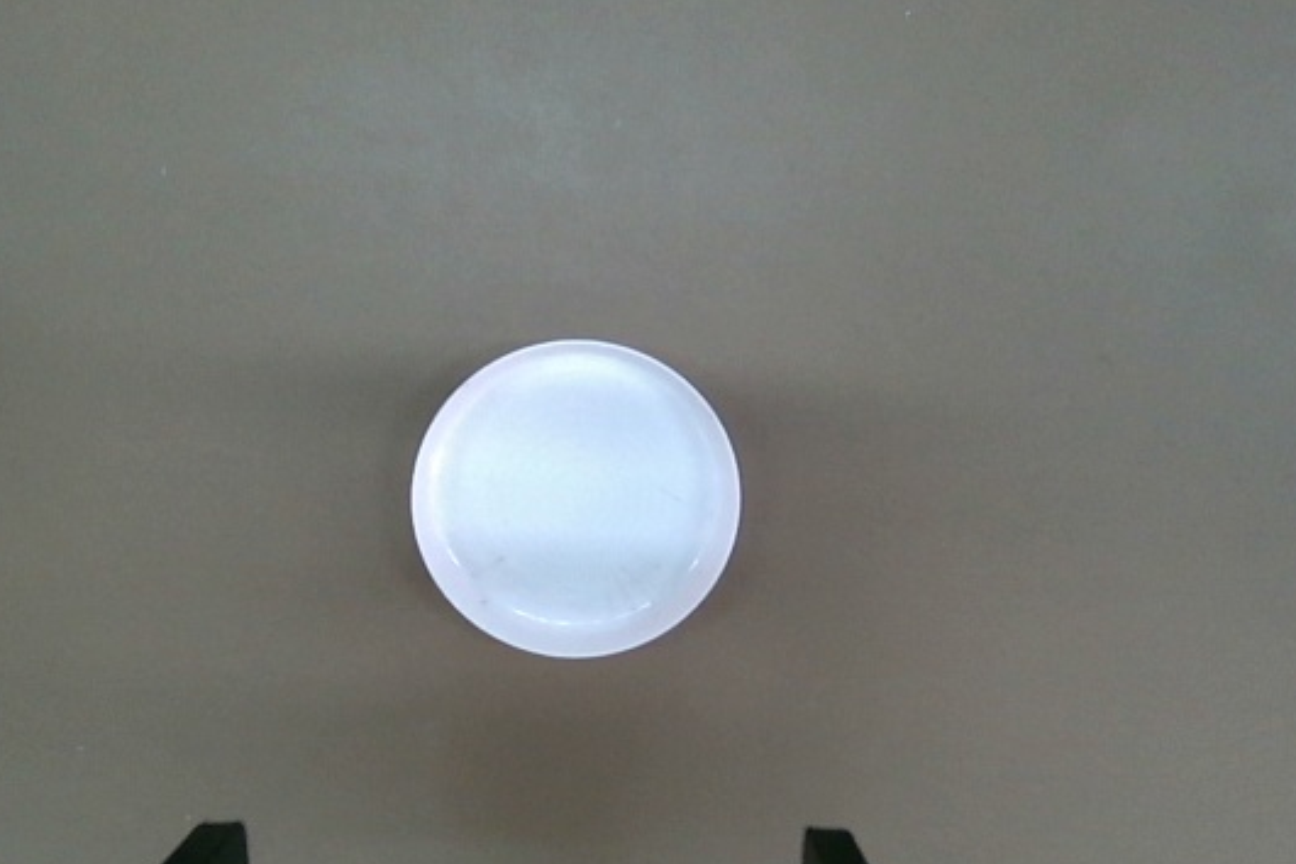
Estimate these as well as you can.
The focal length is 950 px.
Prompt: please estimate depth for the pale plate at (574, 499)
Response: 54.6 cm

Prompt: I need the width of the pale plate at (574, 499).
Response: 18.6 cm

